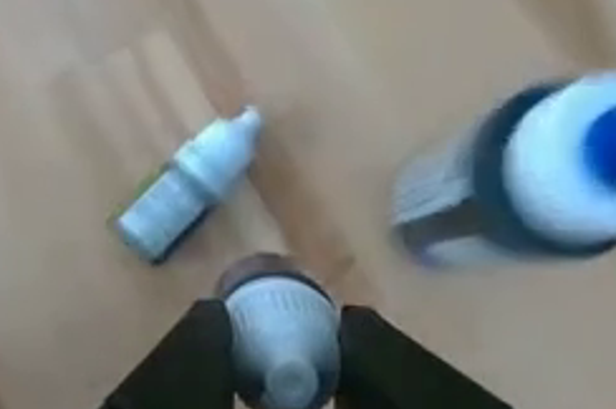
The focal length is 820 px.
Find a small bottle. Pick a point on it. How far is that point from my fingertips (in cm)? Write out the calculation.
Where the fingertips would meet: at (302, 351), depth ≈ 11.0 cm
Small bottle: at (188, 188), depth ≈ 21.4 cm
Ahead = object depth - fingertip depth = 21.4 - 11.0 = 10.4 cm
Right of the fingertips ≈ -2.0 cm
Down from the fingertips ≈ -2.4 cm
Total distance = √(ahead² + right² + down²) = √(10.4² + (-2.0)² + (-2.4)²) = 10.9 cm
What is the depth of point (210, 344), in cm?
8.9
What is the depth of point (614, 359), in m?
0.234
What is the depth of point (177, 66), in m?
0.237
